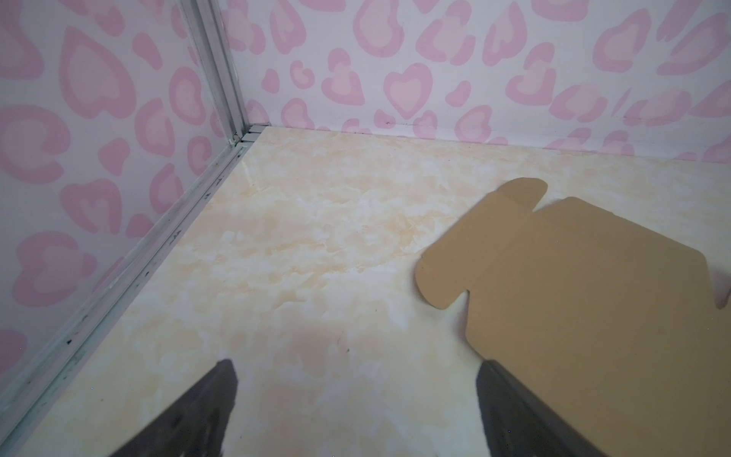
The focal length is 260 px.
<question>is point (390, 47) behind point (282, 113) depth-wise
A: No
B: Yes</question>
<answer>A</answer>
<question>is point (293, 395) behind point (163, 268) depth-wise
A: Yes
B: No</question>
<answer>B</answer>
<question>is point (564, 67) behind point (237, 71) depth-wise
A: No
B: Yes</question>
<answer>A</answer>
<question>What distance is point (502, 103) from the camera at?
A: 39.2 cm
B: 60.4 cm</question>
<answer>A</answer>
